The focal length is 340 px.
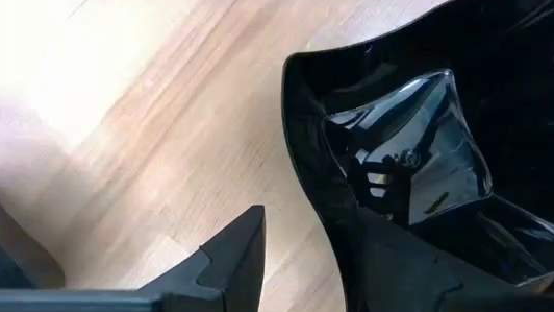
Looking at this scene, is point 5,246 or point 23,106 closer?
point 5,246

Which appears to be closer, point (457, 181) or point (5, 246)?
point (5, 246)

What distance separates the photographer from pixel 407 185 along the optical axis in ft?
0.409

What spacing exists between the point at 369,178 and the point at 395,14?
0.207ft

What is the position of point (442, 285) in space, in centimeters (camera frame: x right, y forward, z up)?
(3.0, 6.0, -2.4)

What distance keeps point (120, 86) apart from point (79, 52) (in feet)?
0.060

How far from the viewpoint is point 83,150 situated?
12.4 cm

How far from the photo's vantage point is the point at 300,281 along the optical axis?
0.129 metres

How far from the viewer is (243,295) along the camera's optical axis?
0.069m

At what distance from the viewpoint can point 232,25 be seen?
125 mm

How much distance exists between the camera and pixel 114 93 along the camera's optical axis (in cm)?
12.4

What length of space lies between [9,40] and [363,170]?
13.5 centimetres

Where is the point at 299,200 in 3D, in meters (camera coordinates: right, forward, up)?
(0.009, 0.128, -0.017)

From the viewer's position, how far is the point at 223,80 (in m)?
0.126

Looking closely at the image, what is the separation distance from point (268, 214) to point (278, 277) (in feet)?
0.081

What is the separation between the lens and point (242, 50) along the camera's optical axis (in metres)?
0.126
